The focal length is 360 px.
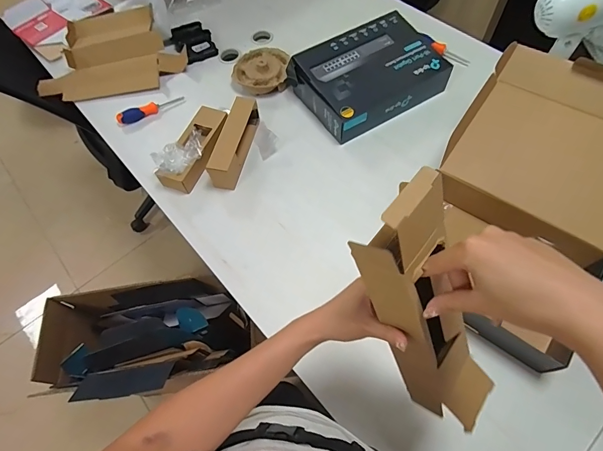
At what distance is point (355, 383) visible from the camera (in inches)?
24.83

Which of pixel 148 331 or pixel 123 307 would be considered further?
pixel 123 307

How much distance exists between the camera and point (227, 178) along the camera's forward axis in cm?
84.9

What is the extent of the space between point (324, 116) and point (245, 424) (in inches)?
27.79

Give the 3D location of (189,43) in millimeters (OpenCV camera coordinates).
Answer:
(-343, -556, 1089)

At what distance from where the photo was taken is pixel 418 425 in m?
0.573

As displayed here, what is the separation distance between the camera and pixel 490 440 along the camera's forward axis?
22.61 inches

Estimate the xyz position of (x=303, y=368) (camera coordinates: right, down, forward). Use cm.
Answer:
(0.3, 26.2, 64.9)

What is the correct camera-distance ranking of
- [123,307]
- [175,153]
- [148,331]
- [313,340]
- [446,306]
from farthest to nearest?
[123,307], [148,331], [175,153], [313,340], [446,306]

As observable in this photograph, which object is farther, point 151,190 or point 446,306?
point 151,190

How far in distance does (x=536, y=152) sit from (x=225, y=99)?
79.2 centimetres

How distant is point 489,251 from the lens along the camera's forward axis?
0.828 feet

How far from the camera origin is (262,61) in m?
0.995

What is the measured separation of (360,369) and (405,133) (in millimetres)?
578

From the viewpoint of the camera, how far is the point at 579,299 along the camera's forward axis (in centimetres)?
21.4

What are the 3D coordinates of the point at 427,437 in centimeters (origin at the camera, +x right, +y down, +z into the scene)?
(20.1, 34.0, 56.9)

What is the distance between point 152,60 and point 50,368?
89.7cm

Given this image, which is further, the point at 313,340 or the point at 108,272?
the point at 108,272

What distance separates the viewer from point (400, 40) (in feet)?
3.018

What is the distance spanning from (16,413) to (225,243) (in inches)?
56.32

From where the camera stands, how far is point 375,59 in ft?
2.939

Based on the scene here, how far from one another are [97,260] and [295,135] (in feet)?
4.226

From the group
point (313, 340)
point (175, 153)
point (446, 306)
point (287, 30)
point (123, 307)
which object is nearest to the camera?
point (446, 306)
